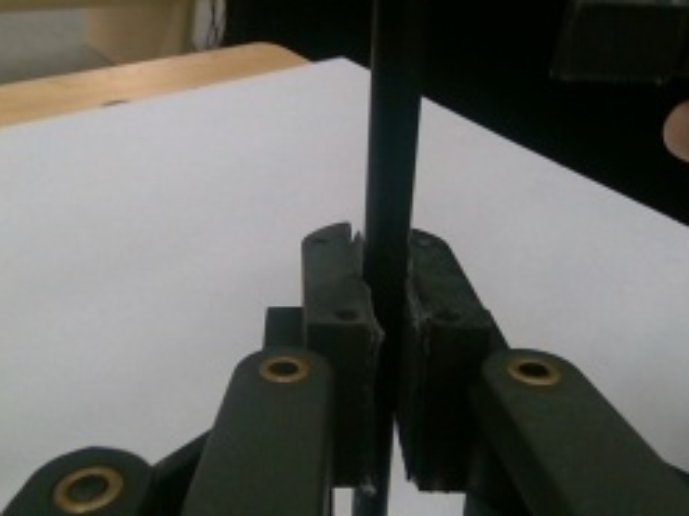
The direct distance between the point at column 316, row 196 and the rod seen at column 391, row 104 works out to 32 centimetres.
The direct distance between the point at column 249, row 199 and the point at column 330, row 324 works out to 31 centimetres.
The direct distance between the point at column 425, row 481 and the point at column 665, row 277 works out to 39 centimetres.
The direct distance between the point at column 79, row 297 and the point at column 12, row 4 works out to 154 centimetres.
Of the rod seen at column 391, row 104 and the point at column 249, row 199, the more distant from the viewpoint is the point at column 249, row 199.
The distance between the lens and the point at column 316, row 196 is 40 centimetres.
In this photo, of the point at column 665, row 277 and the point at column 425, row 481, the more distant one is the point at column 665, row 277.
